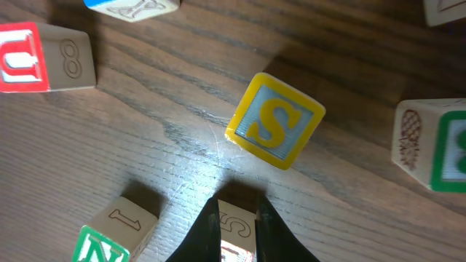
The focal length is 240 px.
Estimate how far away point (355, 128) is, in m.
0.12
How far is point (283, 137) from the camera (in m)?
0.09
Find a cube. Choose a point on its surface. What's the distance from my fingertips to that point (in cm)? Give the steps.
Where the fingertips would meet: pixel (230, 216), depth ≈ 9.5 cm
Cube: pixel (279, 115), depth ≈ 9.1 cm
Ahead = object depth - fingertip depth = 9.1 - 9.5 = -0.4 cm
Right of the fingertips ≈ 1.9 cm
Down from the fingertips ≈ -4.0 cm
Straight-line distance = √(ahead² + right² + down²) = √((-0.4)² + 1.9² + (-4.0)²) = 4.4 cm
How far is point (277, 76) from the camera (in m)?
0.12
